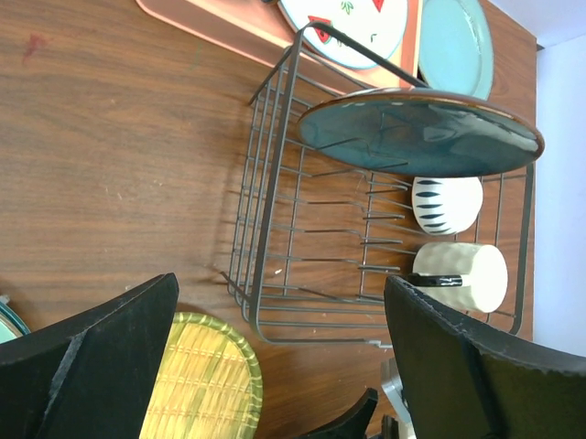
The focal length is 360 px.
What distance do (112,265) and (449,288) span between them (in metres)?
0.364

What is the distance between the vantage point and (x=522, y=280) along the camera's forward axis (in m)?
0.470

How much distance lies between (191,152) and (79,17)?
5.19 inches

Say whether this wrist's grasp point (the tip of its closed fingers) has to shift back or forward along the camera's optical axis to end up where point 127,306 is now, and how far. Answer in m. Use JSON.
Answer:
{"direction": "back", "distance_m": 0.043}

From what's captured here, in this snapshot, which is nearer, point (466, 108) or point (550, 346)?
point (466, 108)

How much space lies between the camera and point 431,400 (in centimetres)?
9.6

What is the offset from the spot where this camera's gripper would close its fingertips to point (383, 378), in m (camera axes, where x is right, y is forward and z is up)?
(0.076, 0.138, -0.101)

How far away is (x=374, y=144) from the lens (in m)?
0.344

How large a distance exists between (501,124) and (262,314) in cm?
27.5

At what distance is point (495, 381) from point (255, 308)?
0.190 m

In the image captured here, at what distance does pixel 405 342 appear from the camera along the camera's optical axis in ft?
0.391

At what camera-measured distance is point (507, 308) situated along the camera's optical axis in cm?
68.1

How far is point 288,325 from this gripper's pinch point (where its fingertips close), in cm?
25.6

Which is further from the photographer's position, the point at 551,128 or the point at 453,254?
the point at 551,128

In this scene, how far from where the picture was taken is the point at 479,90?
0.589 m

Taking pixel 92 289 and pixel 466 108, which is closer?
pixel 466 108

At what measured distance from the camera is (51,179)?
268mm

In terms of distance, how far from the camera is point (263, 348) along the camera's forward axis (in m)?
0.374

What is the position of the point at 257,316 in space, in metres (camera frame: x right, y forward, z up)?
(-0.028, 0.242, -0.064)

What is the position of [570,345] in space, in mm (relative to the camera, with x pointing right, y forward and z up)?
(568, 737, -257)

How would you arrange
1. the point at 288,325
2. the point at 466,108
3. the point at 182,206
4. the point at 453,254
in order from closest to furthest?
1. the point at 466,108
2. the point at 182,206
3. the point at 288,325
4. the point at 453,254

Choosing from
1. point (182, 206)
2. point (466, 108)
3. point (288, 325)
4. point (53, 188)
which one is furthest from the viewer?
point (288, 325)

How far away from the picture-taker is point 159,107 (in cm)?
31.3

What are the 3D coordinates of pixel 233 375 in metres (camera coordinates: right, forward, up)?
(-0.062, 0.337, -0.145)

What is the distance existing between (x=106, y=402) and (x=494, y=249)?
0.446 meters

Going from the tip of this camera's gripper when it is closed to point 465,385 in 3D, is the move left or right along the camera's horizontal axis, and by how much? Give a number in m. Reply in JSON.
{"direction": "right", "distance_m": 0.045}

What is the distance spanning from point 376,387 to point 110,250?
0.373 meters
